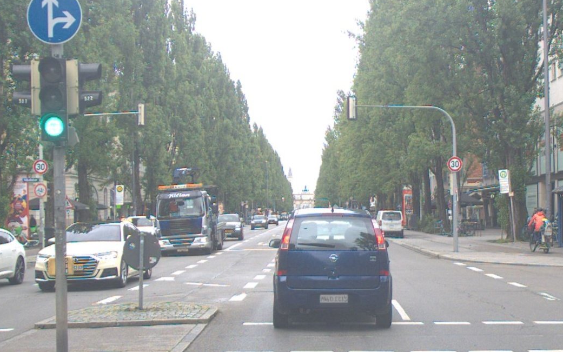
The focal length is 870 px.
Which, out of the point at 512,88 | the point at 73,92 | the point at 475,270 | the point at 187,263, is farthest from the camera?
the point at 73,92

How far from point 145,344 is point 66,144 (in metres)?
45.9

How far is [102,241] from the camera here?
23.2m

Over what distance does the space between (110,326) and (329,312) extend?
3344mm

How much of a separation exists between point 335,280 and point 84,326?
12.4 feet

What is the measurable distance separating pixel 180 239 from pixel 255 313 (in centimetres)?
2269

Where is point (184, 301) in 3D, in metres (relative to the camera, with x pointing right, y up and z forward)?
(-1.80, -2.23, 16.28)

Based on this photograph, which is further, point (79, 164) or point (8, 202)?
point (79, 164)

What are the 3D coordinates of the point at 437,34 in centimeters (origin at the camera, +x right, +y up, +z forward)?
(767, 659, 4266)

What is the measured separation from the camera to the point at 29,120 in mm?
45740

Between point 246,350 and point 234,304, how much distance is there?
527cm

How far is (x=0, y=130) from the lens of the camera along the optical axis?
45327 millimetres

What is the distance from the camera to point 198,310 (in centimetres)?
1392

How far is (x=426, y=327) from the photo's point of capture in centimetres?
1223

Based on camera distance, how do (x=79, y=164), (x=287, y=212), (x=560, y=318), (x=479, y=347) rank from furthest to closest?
(x=79, y=164) → (x=560, y=318) → (x=287, y=212) → (x=479, y=347)

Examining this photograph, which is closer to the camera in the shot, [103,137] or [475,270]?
[475,270]

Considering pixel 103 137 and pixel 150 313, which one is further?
pixel 103 137

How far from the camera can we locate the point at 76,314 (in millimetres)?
14139

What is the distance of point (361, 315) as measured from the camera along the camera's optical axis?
39.7 ft

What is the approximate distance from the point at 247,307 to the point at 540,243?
860 inches

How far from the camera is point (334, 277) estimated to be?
1141 cm

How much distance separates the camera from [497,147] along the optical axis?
45683mm

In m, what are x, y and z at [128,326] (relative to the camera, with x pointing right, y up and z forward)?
(-2.18, -2.05, 12.60)
